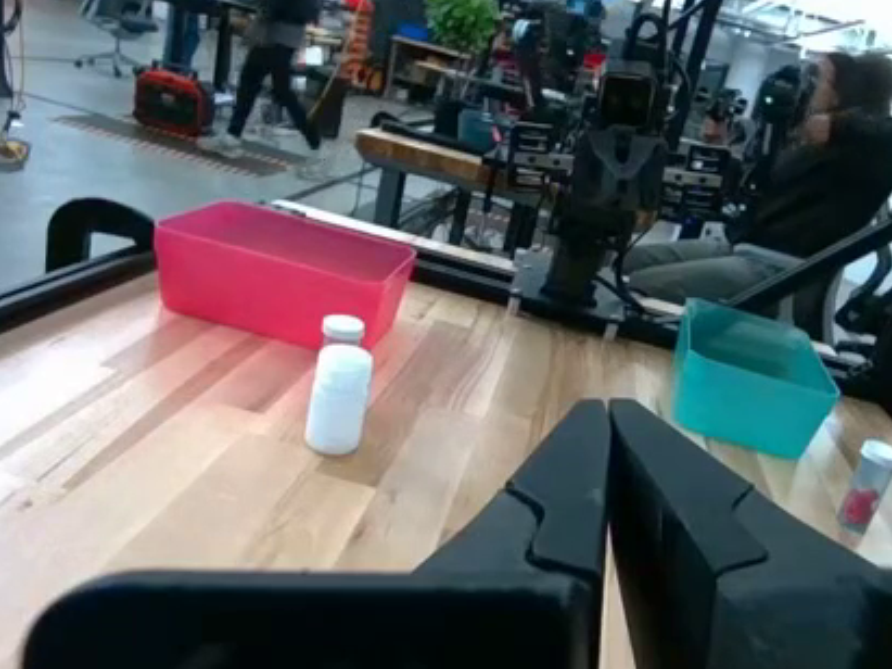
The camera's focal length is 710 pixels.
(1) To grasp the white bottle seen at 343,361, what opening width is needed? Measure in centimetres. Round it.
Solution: Around 3 centimetres.
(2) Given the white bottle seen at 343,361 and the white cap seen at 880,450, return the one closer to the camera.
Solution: The white bottle.
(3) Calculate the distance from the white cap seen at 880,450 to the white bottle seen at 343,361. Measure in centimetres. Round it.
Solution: Around 37 centimetres.
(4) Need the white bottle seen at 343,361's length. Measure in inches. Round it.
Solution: Around 3 inches.
